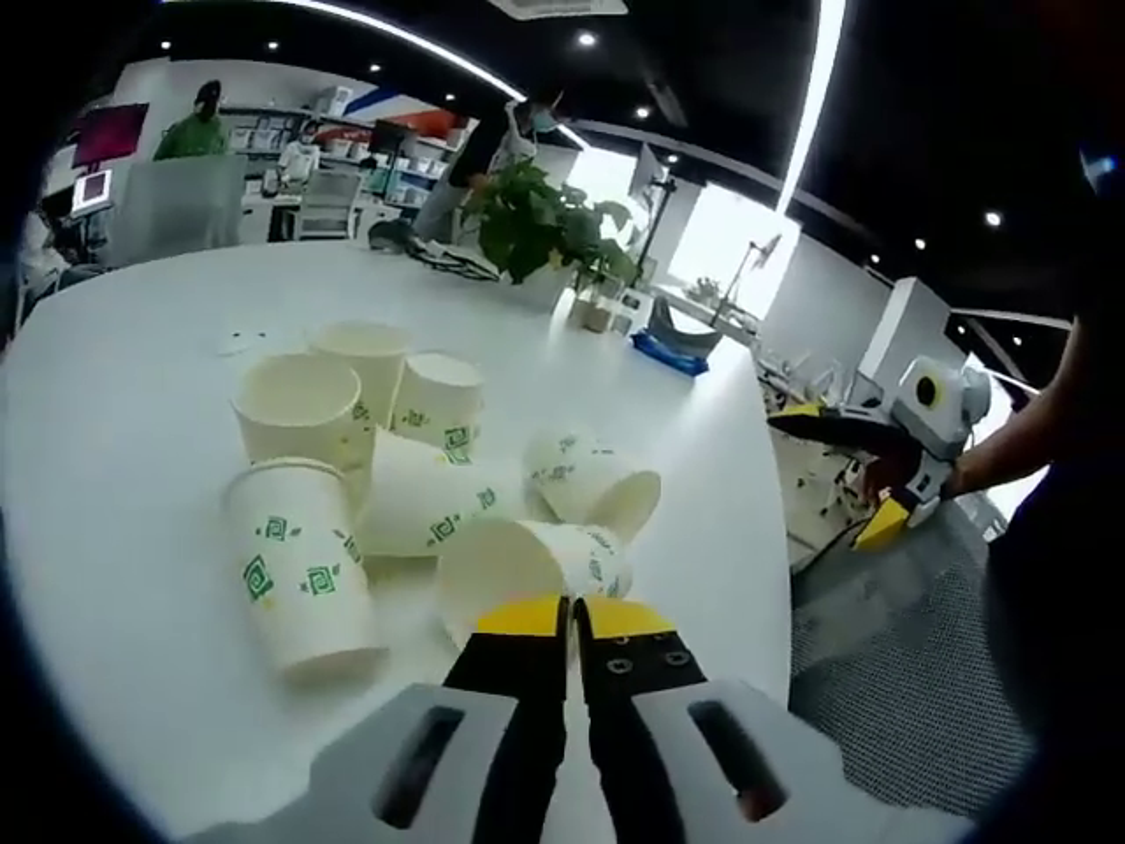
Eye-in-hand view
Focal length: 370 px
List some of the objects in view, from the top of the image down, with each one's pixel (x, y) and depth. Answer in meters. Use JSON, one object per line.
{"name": "gray mesh chair", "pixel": [329, 197], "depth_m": 1.877}
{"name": "green potted plant", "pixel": [533, 231], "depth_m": 0.635}
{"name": "white paper cup", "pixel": [375, 352], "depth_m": 0.197}
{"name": "white paper cup", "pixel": [438, 401], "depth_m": 0.206}
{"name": "white paper cup", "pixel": [287, 405], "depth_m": 0.135}
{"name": "white paper cup", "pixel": [584, 480], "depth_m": 0.227}
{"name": "white paper cup", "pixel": [420, 494], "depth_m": 0.158}
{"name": "white paper cup", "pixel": [303, 579], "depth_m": 0.099}

